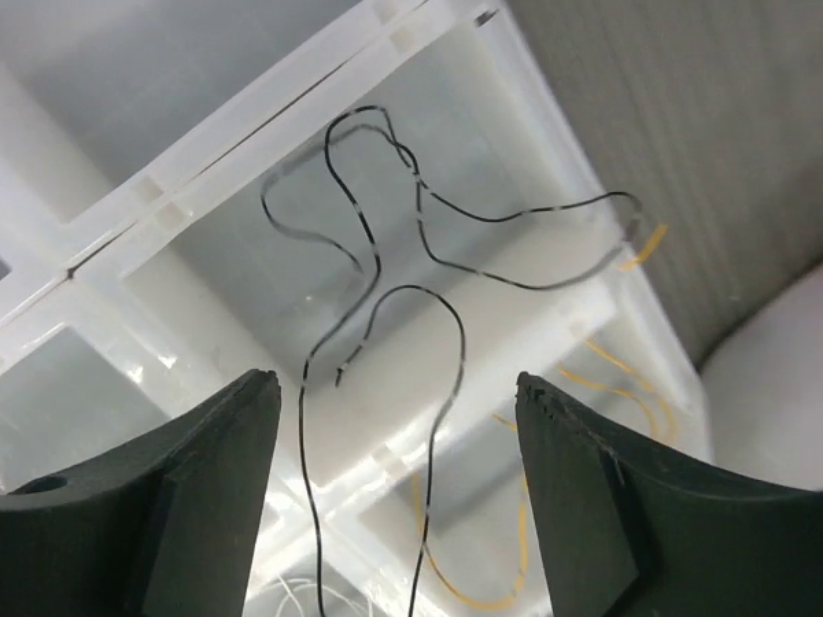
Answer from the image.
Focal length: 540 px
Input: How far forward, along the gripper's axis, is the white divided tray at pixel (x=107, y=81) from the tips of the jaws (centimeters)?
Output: 12.8 cm
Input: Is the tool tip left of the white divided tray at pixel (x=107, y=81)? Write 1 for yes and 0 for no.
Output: 0
